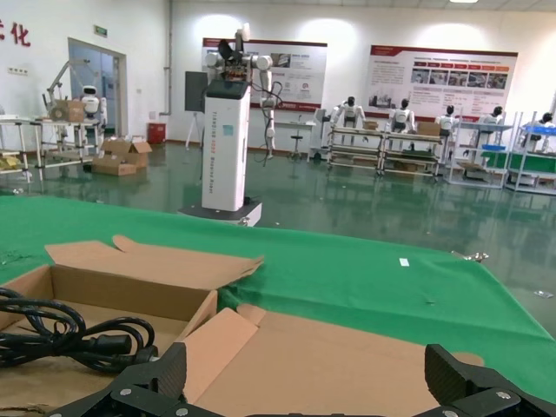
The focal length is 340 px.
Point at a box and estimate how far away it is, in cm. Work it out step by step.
Pixel: (427, 128)
Opposite edges: (418, 127), (439, 130)
Size in the image = √((439 - 418)² + (130 - 127)²) = 21 px
Physical size ≈ 34.1 cm
Distance from the camera = focal length · physical size / size in the image = 340 · 34.1 / 21 = 552.1 cm
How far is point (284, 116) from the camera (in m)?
6.42
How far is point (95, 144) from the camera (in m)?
4.98
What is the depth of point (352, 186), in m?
4.83
